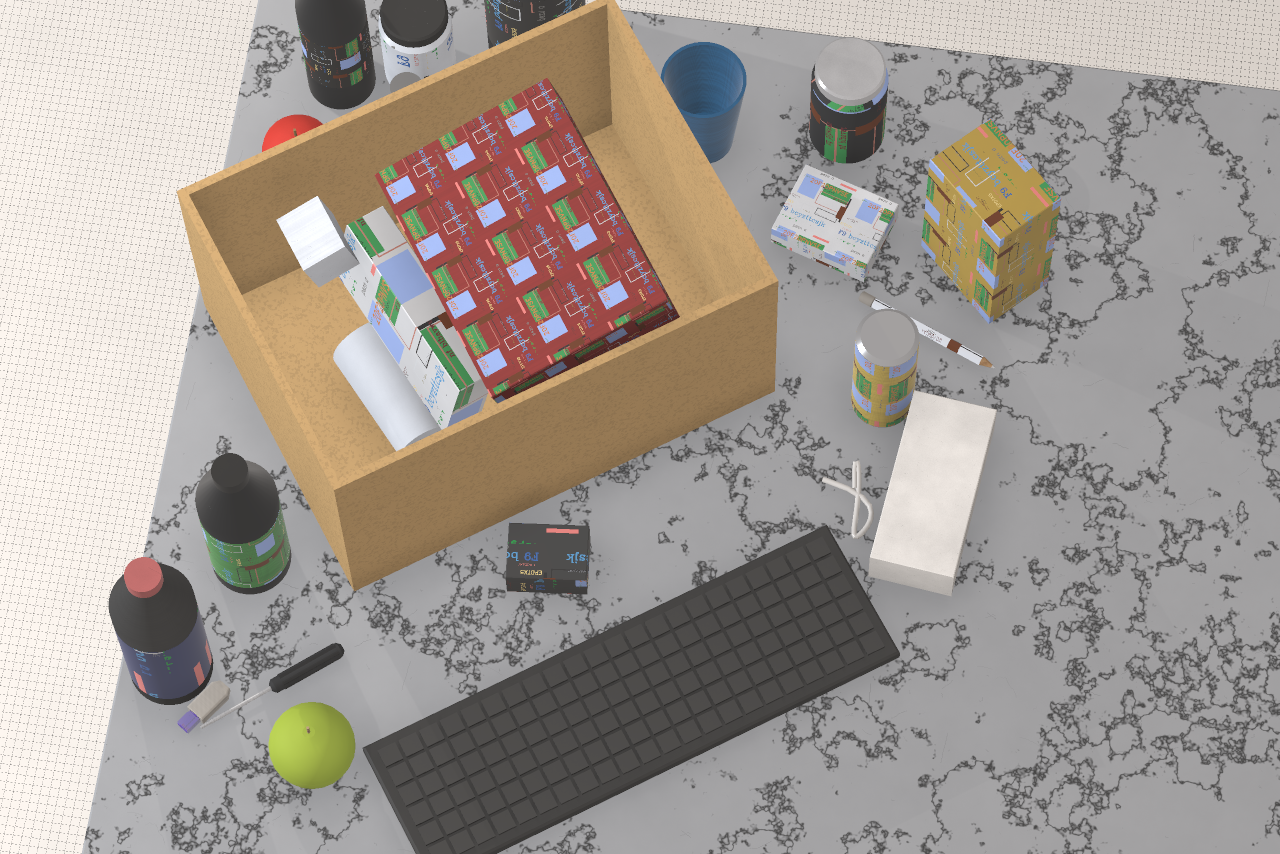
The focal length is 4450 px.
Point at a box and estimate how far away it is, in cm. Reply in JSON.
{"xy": [411, 319], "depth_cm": 366.1}
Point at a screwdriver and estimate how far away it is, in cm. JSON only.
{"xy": [292, 675], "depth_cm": 370.1}
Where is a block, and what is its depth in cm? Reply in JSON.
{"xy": [317, 241], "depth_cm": 366.5}
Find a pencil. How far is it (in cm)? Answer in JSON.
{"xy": [931, 333], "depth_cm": 382.2}
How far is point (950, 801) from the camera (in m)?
3.662
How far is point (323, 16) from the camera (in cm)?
378.7
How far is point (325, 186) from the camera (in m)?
3.754
